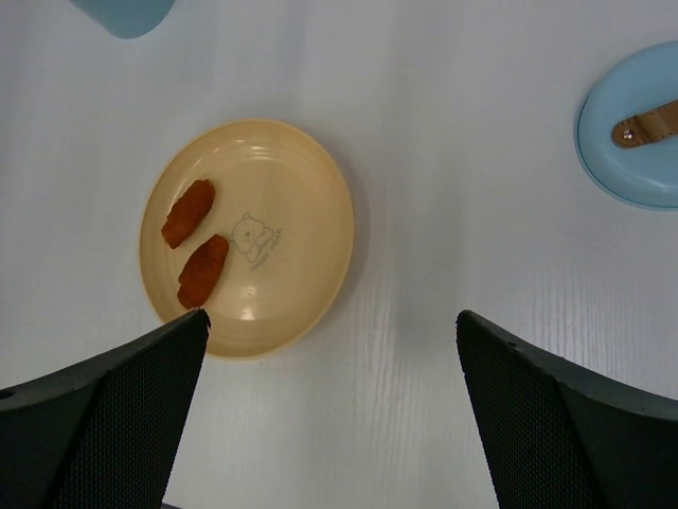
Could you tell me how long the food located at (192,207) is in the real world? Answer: 2.6 inches.
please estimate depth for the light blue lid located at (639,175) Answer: 10.3 inches.
